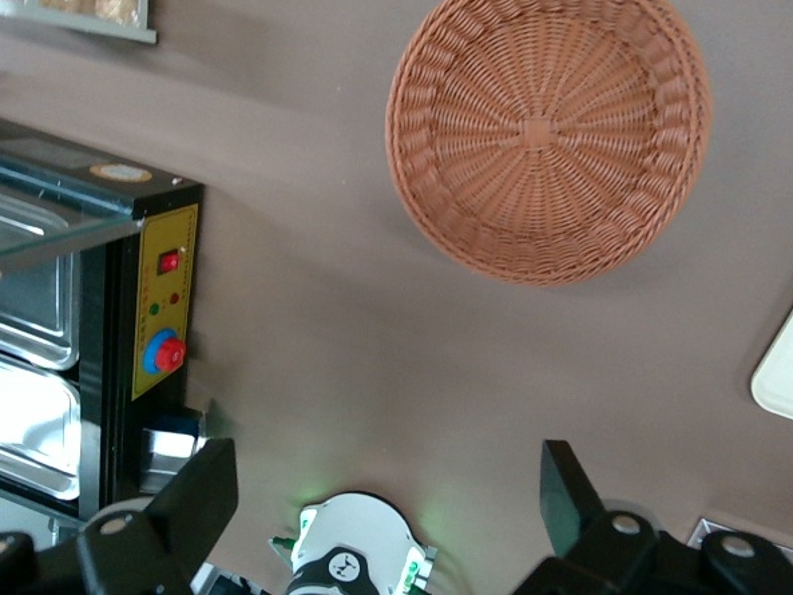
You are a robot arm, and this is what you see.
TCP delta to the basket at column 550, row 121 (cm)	right 13, up 15, forward 38
